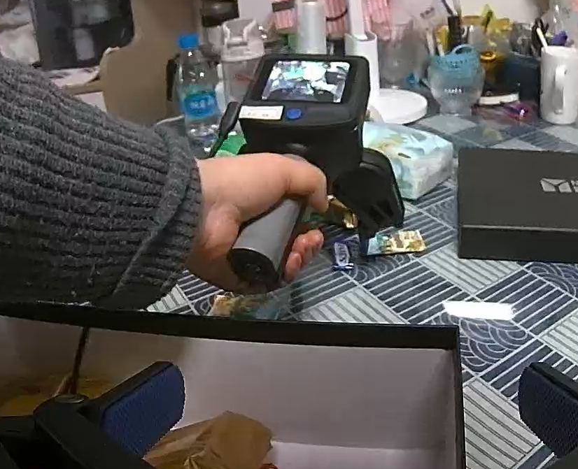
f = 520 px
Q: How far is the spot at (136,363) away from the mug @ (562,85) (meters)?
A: 0.751
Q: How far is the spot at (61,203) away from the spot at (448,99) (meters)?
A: 0.782
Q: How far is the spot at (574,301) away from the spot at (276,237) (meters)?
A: 0.295
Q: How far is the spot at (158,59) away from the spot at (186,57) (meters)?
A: 0.276
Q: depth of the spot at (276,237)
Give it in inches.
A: 11.8
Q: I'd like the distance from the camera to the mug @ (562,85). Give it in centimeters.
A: 73.5
